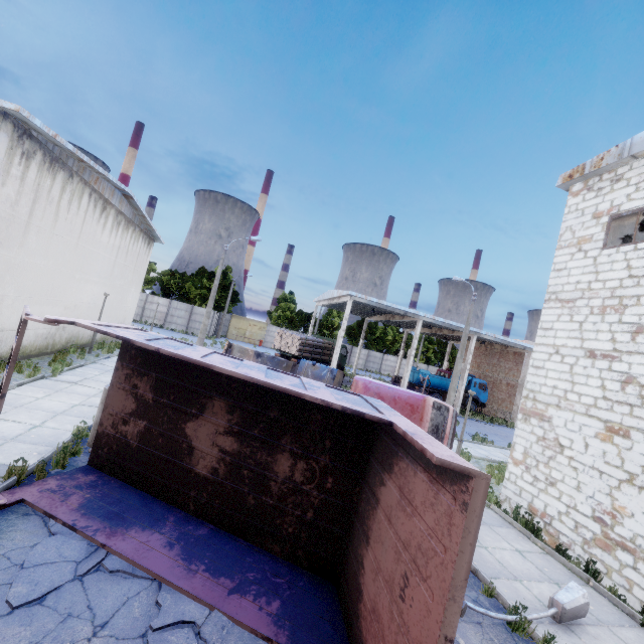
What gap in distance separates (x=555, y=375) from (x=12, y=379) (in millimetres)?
17419

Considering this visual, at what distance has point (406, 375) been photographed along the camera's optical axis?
2933 centimetres

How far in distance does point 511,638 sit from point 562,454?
5.48 m

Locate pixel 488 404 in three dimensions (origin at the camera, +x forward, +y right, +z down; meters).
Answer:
(37.06, 19.17, 9.44)

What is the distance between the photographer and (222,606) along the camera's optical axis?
4297 mm

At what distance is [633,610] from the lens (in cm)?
652

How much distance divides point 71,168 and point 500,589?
19.0 m

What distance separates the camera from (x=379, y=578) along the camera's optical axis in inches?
154

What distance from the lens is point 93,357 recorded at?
16.5 m

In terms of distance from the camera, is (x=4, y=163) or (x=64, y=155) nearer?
(x=4, y=163)

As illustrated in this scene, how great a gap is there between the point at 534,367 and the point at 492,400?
1177 inches

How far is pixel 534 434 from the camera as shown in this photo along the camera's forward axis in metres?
9.93

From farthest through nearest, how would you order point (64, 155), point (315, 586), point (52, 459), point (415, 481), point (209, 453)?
point (64, 155), point (52, 459), point (209, 453), point (315, 586), point (415, 481)

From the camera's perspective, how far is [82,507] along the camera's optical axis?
5.46 metres

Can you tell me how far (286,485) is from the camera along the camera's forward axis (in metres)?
5.57

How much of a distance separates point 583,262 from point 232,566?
11971 mm

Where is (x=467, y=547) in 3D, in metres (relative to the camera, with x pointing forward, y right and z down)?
(2.75, 1.24, 1.93)

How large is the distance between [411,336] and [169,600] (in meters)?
64.5

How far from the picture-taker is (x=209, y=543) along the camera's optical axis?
5.38m

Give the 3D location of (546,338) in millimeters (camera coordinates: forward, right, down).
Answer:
(10359, 7235, 534)

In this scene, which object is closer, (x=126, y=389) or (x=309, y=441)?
(x=309, y=441)

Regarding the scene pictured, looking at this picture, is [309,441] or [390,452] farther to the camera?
[309,441]

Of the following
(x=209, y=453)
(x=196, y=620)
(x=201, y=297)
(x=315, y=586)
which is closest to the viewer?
(x=196, y=620)
